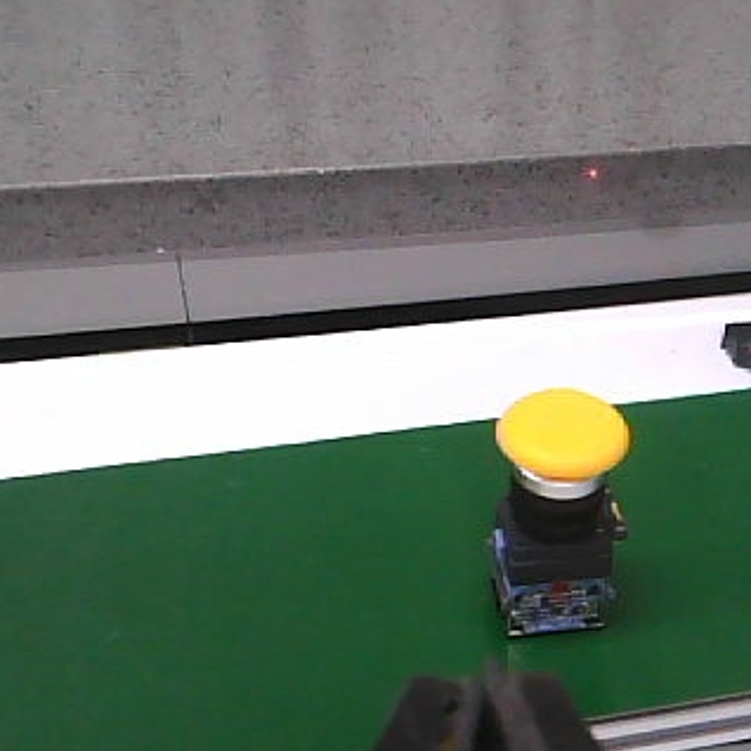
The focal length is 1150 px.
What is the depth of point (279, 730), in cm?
33.9
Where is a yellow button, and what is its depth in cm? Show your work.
Pixel: (558, 433)
Opposite edges: (497, 434), (629, 434)
Apparent size = 629 - 497 = 132 px
True size ≈ 3.7 cm
Distance from the camera = focal length * true size / apparent size = 1150 * 3.7 / 132 = 32.2 cm
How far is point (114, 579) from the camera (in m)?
0.384
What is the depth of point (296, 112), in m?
0.601
